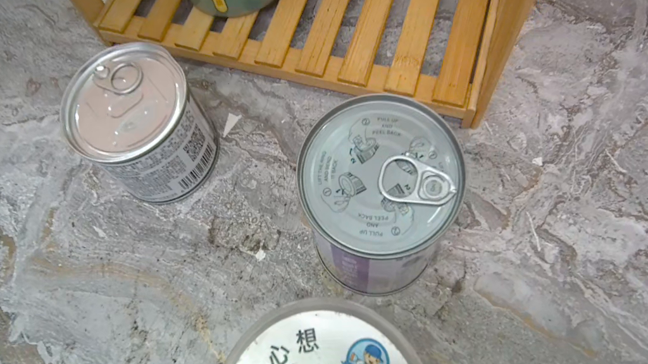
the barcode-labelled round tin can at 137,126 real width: 0.070 meters
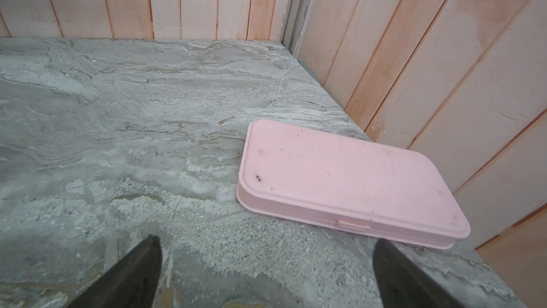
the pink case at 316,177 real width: 0.094 meters
